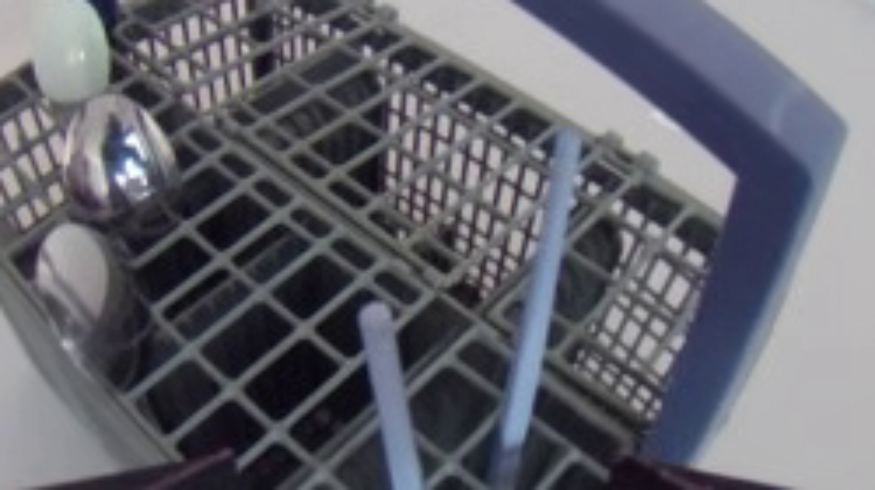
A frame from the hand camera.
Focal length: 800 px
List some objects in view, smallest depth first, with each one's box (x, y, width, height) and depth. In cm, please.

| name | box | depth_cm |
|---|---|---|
| metal spoon | [32, 224, 108, 150] | 14.8 |
| metal spoon | [63, 94, 115, 134] | 17.8 |

